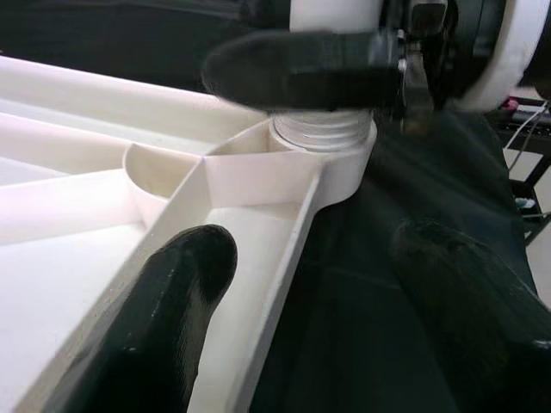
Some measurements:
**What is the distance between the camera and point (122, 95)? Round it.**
About 22 centimetres

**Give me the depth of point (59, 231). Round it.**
About 17 centimetres

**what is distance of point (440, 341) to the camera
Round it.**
About 8 centimetres

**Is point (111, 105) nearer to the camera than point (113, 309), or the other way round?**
Point (113, 309)

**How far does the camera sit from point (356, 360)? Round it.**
About 14 centimetres

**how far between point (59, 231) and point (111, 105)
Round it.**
About 10 centimetres

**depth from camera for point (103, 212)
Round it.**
About 17 centimetres

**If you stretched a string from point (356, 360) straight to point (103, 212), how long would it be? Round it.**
About 13 centimetres

